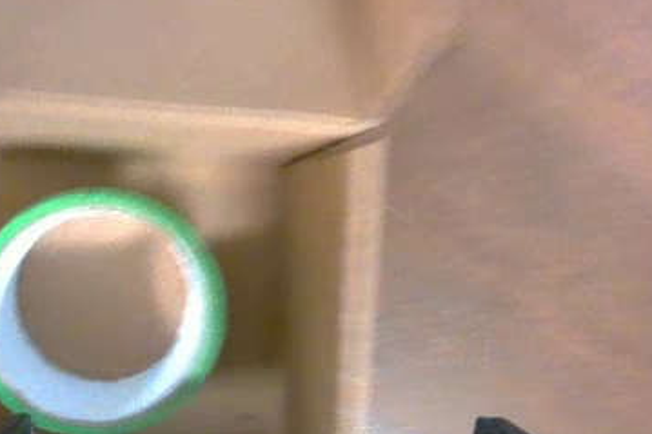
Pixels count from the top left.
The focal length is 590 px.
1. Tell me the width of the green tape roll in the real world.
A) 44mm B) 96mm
B)
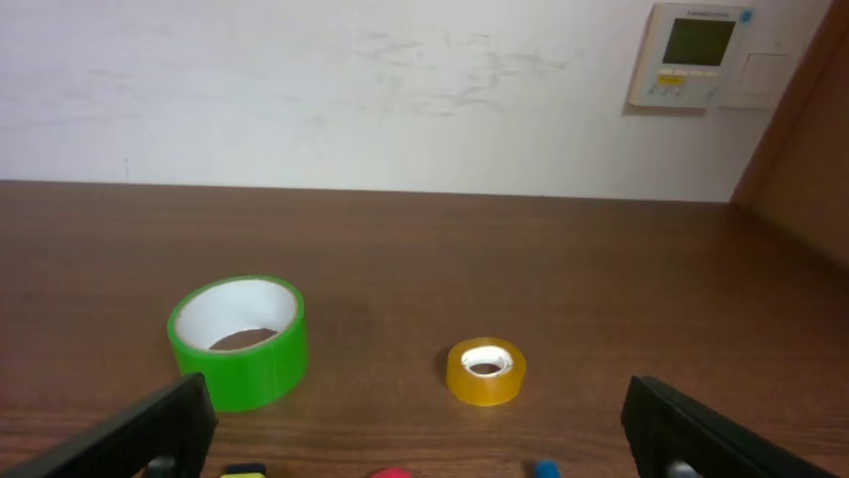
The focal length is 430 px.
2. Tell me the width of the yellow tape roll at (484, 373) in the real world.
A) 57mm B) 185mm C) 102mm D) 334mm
A)
